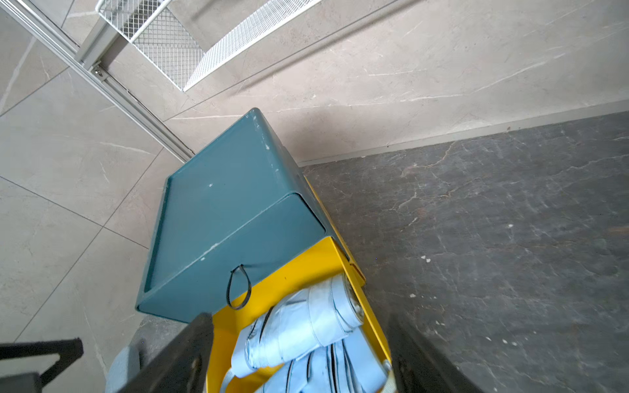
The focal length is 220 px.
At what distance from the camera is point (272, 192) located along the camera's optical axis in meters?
0.20

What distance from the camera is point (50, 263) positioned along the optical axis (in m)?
0.48

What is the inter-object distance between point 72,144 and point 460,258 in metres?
0.81

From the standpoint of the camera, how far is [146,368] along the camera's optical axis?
0.07 metres

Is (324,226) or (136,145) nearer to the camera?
(324,226)

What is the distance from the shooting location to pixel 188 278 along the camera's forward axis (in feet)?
0.68

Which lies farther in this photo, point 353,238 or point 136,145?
point 136,145

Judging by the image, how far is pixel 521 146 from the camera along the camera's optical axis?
338 millimetres

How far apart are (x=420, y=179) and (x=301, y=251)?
0.27 meters

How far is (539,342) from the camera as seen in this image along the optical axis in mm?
224

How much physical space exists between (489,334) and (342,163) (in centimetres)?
35.6

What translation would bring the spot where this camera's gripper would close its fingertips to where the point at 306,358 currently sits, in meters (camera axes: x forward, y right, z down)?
(0.125, 0.003, 0.100)

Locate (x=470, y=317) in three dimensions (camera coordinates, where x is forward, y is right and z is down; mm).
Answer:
(259, 197, 132)

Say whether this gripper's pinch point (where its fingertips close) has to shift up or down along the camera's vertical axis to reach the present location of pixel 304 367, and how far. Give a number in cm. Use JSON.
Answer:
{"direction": "down", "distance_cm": 10.5}

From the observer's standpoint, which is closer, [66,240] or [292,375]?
[292,375]

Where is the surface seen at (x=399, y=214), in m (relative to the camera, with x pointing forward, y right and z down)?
(0.372, 0.163, 0.027)

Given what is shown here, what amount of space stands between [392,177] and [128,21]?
0.47 meters

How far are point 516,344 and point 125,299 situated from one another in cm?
78.7

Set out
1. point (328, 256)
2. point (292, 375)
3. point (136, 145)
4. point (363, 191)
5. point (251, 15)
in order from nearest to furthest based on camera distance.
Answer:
point (292, 375) < point (328, 256) < point (251, 15) < point (363, 191) < point (136, 145)

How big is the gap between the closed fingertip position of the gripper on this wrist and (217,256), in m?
0.14

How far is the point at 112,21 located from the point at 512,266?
1.958 ft

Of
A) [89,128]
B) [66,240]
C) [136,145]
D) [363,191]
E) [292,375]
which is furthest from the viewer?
[136,145]

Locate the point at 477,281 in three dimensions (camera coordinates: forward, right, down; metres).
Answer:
(0.274, 0.218, 0.098)

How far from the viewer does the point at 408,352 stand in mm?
77

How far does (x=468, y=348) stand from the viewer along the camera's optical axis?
245mm

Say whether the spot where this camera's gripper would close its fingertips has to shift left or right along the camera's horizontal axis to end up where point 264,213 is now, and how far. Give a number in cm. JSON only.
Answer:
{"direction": "left", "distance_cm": 3.4}

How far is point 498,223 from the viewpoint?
298 mm
